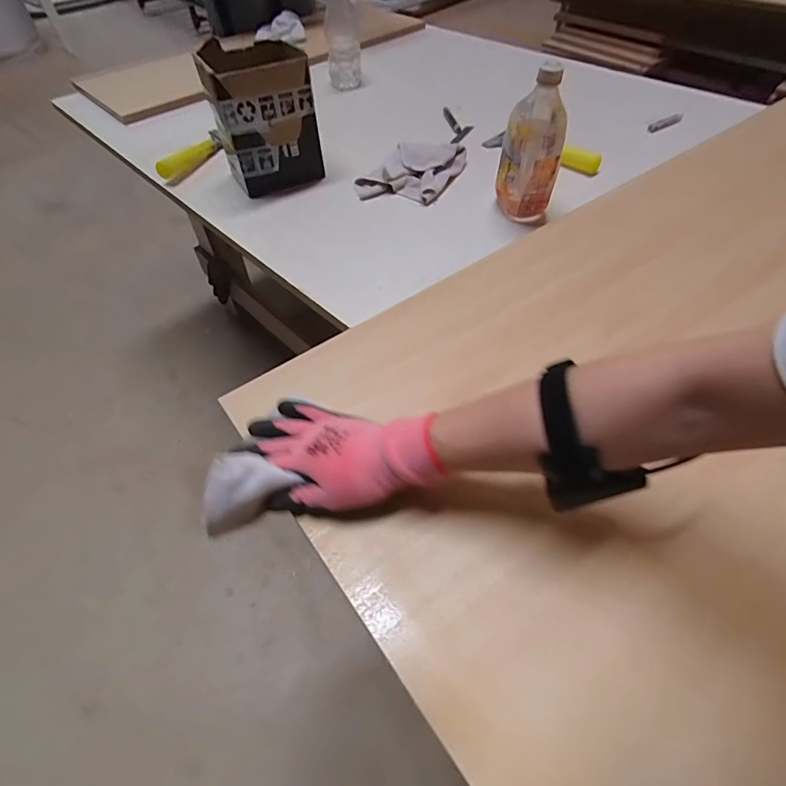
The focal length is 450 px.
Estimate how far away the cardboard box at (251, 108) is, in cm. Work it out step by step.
Edge pixels: (212, 37), (260, 198)
True size ≈ 27.6 cm
Size in pixels = √((260 − 212)² + (198 − 37)²) = 168 px
Depth = focal length × true size / size in pixels = 450 × 27.6 / 168 = 73.9 cm
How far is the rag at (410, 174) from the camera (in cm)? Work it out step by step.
Edge pixels: (356, 179), (452, 181)
True size ≈ 16.4 cm
Size in pixels = √((452 − 356)² + (181 − 179)²) = 96 px
Depth = focal length × true size / size in pixels = 450 × 16.4 / 96 = 76.9 cm
